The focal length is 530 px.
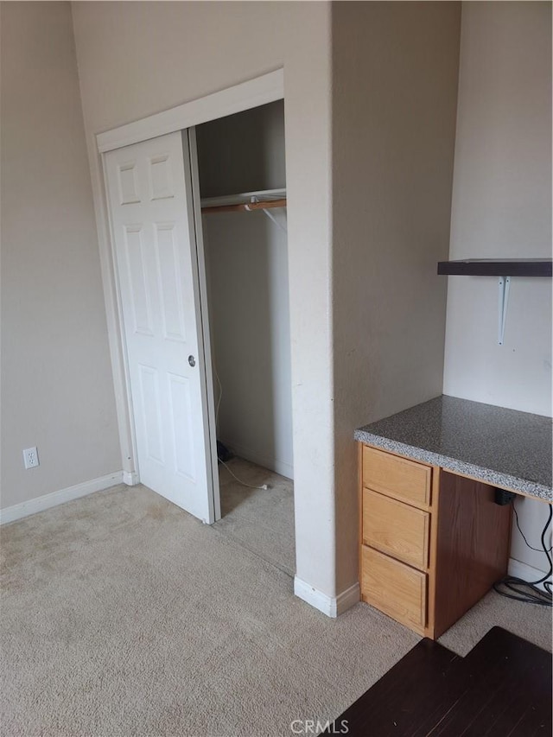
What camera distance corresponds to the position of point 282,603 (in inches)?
85.3

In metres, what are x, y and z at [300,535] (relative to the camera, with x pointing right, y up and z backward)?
(0.10, -0.68, -2.14)

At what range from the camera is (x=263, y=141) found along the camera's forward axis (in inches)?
116

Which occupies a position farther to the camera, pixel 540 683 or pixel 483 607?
pixel 483 607

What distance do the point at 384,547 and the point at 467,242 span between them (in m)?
1.27

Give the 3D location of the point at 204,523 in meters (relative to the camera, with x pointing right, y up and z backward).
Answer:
(-0.39, -0.83, -2.81)

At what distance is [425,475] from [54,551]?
74.6 inches

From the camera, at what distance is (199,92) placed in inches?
85.0

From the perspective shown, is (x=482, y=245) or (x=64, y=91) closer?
(x=482, y=245)

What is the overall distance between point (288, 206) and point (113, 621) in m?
1.76

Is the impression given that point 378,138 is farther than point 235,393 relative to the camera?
No

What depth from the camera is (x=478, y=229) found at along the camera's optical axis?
212 cm

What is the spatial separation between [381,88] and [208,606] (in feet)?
6.82

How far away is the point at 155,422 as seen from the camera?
9.94 feet

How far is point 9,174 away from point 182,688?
8.15 feet

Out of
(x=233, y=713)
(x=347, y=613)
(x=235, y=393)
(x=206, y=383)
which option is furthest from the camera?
(x=235, y=393)

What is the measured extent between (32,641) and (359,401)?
5.13 ft

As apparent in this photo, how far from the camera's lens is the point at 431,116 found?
200 cm

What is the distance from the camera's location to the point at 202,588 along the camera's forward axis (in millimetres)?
2285

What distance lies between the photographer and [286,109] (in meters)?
1.78

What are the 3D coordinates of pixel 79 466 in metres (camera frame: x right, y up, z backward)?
(-1.18, -0.59, -3.15)

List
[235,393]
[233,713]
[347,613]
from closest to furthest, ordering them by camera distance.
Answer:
[233,713] → [347,613] → [235,393]

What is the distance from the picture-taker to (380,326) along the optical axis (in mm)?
1991
